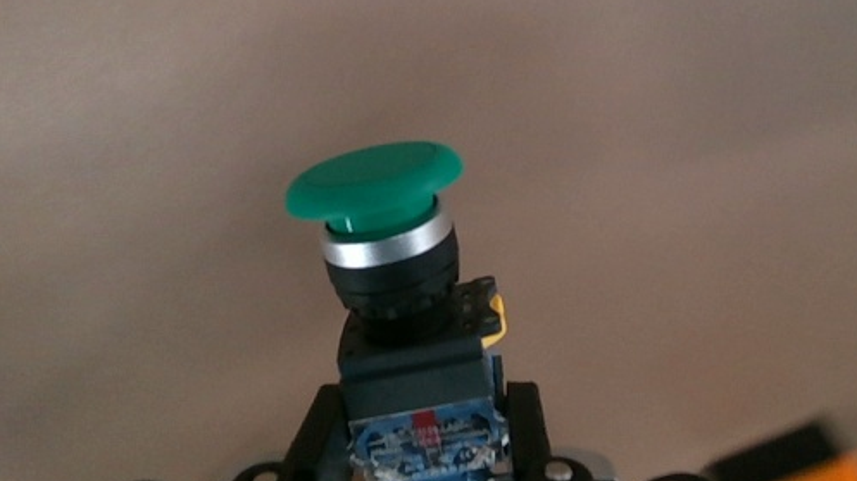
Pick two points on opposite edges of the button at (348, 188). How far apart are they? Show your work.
Actual size ≈ 3.6 cm
Opposite edges: (286, 191), (448, 185)
Size in the image = sqrt((448 - 286)^2 + (191 - 185)^2) = 162 px
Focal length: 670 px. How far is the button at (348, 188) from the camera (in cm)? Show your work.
Depth = focal length * actual size / size in the image = 670 * 3.6 / 162 = 14.9 cm
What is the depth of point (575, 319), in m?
0.35
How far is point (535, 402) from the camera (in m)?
0.15
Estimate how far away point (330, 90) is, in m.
0.31
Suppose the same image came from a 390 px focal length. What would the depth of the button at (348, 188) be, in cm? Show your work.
Depth = focal length * actual size / size in the image = 390 * 3.6 / 162 = 8.7 cm
